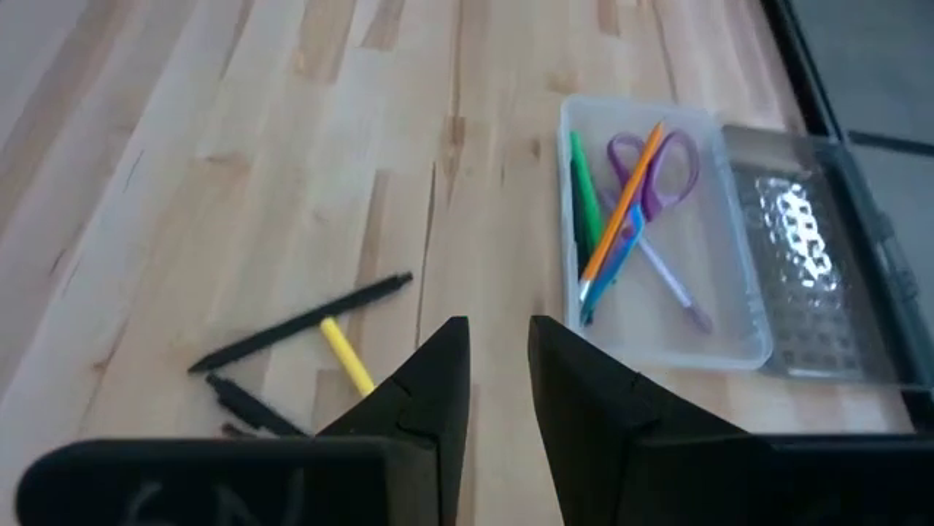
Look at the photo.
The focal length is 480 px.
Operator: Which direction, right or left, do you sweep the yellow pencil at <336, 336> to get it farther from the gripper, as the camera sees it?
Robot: left
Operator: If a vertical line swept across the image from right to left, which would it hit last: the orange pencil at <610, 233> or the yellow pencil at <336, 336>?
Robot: the yellow pencil
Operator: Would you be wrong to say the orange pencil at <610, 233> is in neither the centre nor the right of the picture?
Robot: yes
